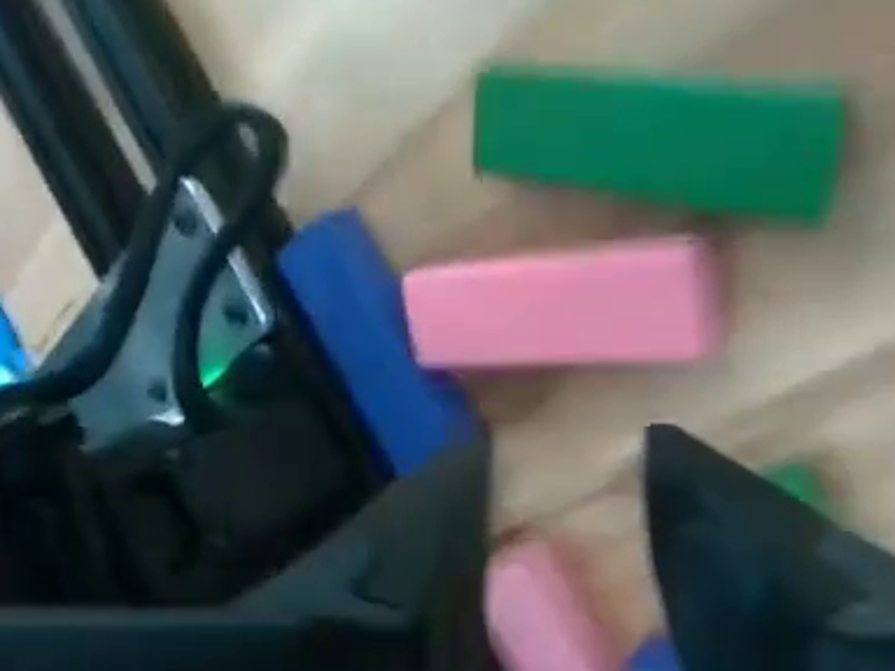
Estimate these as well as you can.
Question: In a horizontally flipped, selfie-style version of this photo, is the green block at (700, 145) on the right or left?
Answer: left

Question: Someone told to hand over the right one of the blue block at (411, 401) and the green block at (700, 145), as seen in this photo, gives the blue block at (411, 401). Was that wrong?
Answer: yes

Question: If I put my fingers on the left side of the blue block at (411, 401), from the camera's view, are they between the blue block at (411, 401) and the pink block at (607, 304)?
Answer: no

